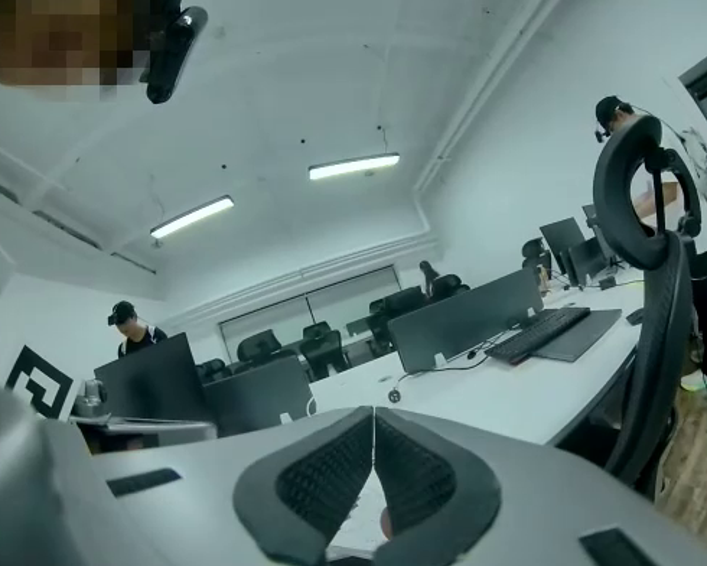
The depth of point x=198, y=285 is 3.30m.
Between point x=479, y=289 and point x=313, y=360, the more distant from the lens is point x=313, y=360.
The distance from the camera to point x=338, y=158 is 3.06m.
